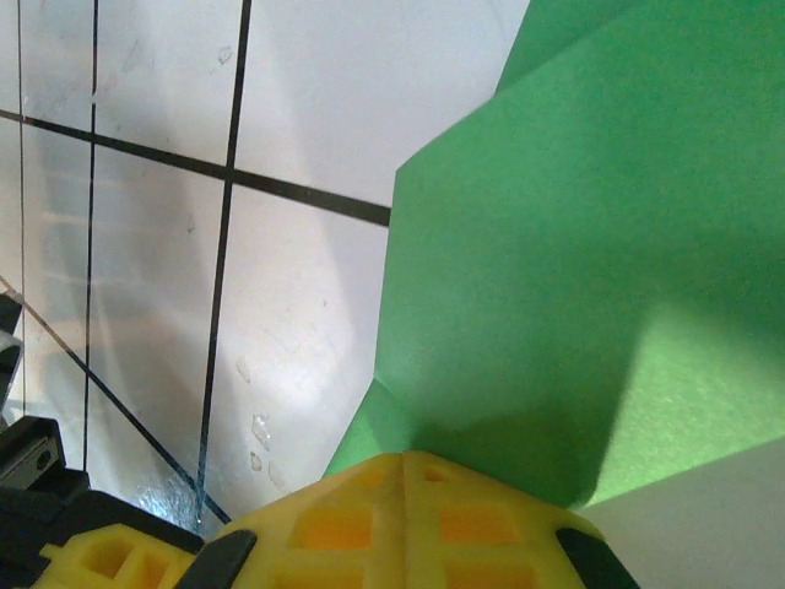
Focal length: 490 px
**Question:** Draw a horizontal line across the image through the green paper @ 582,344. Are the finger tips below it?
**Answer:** Yes.

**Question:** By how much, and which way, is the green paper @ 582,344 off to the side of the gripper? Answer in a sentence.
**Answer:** That's 0.9in to the right.

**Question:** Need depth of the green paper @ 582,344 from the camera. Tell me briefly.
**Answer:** 2.6in from the camera.

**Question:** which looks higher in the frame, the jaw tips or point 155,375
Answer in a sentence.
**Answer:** Point 155,375 is higher in the frame.

